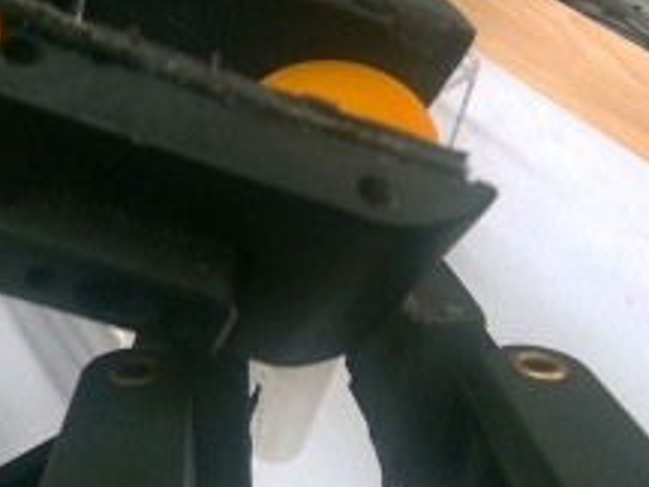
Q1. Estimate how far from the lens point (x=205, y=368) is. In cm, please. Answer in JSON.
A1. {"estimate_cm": 8.9}

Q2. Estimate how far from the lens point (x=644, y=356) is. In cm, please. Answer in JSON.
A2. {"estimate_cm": 25.2}

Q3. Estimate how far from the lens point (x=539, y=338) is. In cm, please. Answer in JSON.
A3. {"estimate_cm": 25.3}

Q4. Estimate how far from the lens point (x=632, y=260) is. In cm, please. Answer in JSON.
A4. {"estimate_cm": 28.0}

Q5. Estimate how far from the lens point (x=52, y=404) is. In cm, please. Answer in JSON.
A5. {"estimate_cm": 22.0}

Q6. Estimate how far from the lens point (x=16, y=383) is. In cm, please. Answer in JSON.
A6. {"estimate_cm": 22.4}

